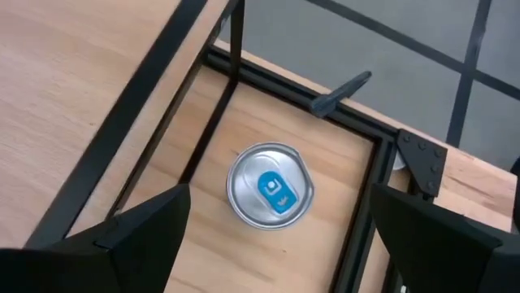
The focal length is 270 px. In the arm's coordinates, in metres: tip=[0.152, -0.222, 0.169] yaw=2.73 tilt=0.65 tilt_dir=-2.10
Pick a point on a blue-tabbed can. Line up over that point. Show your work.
Blue-tabbed can: pixel (270, 195)
Spot straight below the gripper: (268, 203)
Offset right in the picture: about 0.002 m
Offset up in the picture: about 0.004 m
Picture right, in the arm's axes = (cos(yaw), sin(yaw)) = (cos(2.73), sin(2.73)) = (-0.916, 0.400)
Picture up, in the arm's axes = (-sin(yaw), cos(yaw)) = (-0.400, -0.916)
Move = offset right * picture right + offset up * picture up = 0.002 * (-0.916, 0.400) + 0.004 * (-0.400, -0.916) = (-0.003, -0.003) m
Goal = tip + move = (0.152, -0.222) + (-0.003, -0.003) = (0.149, -0.225) m
Length of the move = sqrt((-0.003)^2 + (-0.003)^2) = 0.004 m
Lined up before the move (within 0.02 m)? 0.004 < 0.02, so yes
